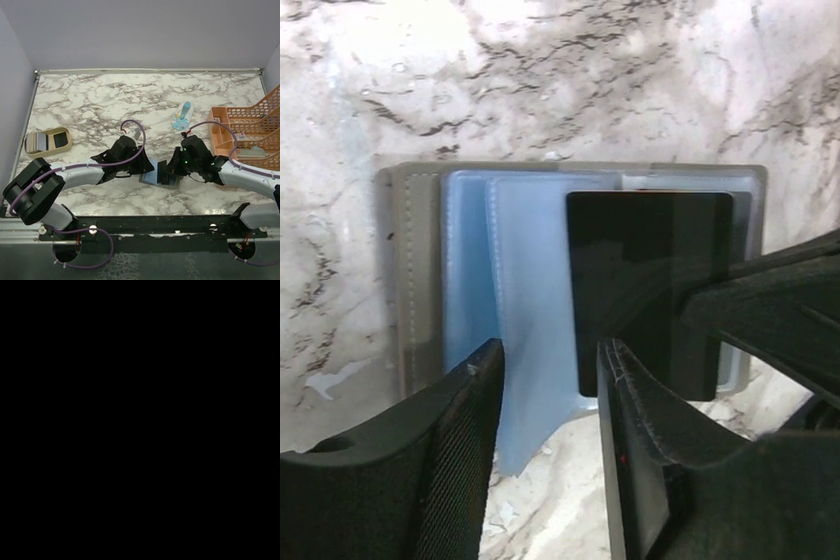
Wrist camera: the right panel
[request] In the left-right direction, how far is the dark credit card @ (647,269) from the fingers? Don't use digits.
[reply] Three centimetres right
[request] What's the along-axis gap between the gripper tips and the loose blue leaf @ (537,352)? Don't use digits.
[reply] One centimetre
[request] Report the distance the dark credit card @ (647,269) lies ahead of the fingertips along the gripper's heading. Don't use digits.
[reply] Three centimetres
